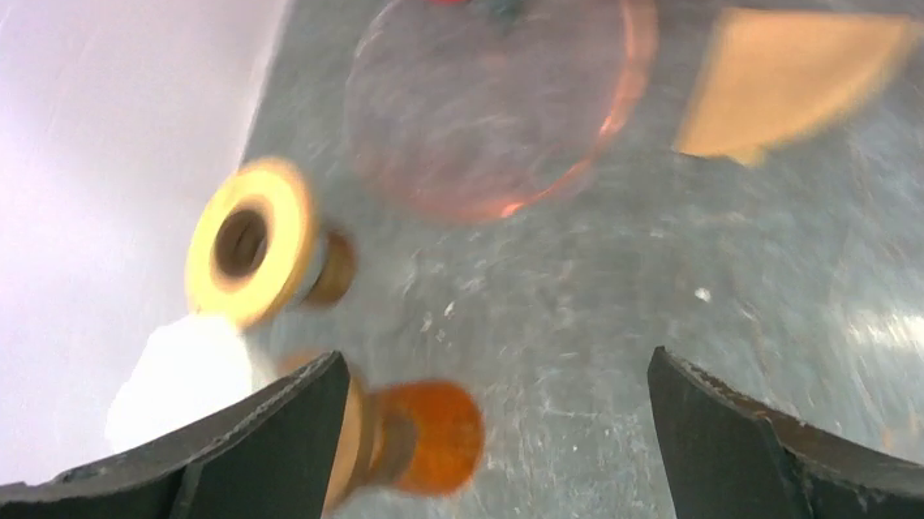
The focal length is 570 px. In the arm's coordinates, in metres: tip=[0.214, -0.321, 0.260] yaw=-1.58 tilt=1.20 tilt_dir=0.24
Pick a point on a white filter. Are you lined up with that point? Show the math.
White filter: pixel (202, 368)
Spot straight below the gripper: (712, 405)
Gap right in the image: about -0.181 m
Gap up in the image: about 0.012 m
Image right, in the arm's axes = (cos(yaw), sin(yaw)) = (cos(-1.58), sin(-1.58)) = (-0.009, -1.000)
Image up, in the arm's axes = (-sin(yaw), cos(yaw)) = (1.000, -0.009)
Move = gap right * image right + gap up * image up = -0.181 * (-0.009, -1.000) + 0.012 * (1.000, -0.009) = (0.014, 0.181) m
Goal = tip + move = (0.214, -0.321) + (0.014, 0.181) = (0.228, -0.140) m
Length of the move = sqrt(0.014^2 + 0.181^2) = 0.182 m
Lined up (within 0.02 m)? 0.182 >= 0.02, so no
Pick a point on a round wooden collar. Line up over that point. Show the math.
Round wooden collar: pixel (253, 247)
Spot straight below the gripper: (712, 405)
Gap right in the image: about -0.277 m
Gap up in the image: about 0.113 m
Image right, in the arm's axes = (cos(yaw), sin(yaw)) = (cos(-1.58), sin(-1.58)) = (-0.009, -1.000)
Image up, in the arm's axes = (-sin(yaw), cos(yaw)) = (1.000, -0.009)
Move = gap right * image right + gap up * image up = -0.277 * (-0.009, -1.000) + 0.113 * (1.000, -0.009) = (0.115, 0.276) m
Goal = tip + move = (0.214, -0.321) + (0.115, 0.276) = (0.329, -0.045) m
Length of the move = sqrt(0.115^2 + 0.276^2) = 0.299 m
Lined up to begin with (within 0.02 m)? 0.299 >= 0.02, so no
